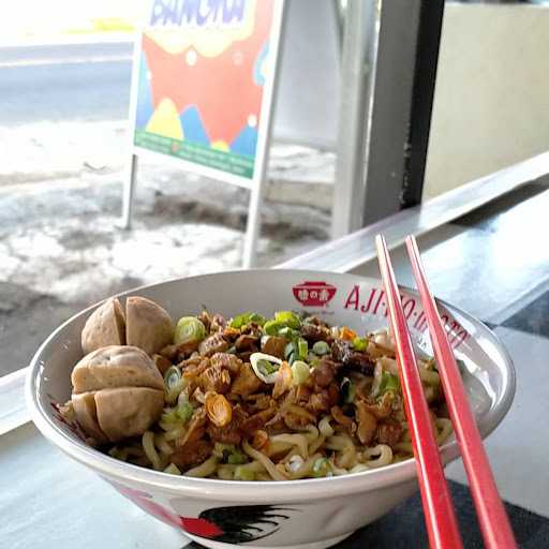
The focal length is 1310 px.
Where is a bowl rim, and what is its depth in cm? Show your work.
Pixel: (252, 488)
Endpoints: (46, 436), (509, 406)
Apparent span = √((509 − 46)² + (436 − 406)²) = 464 px
True span ≈ 17.3 cm
Distance from the camera = focal length × true span ÷ apparent span = 1310 × 17.3 ÷ 464 = 48.8 cm
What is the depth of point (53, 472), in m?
0.616
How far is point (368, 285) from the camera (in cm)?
65.3
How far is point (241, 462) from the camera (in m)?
0.543
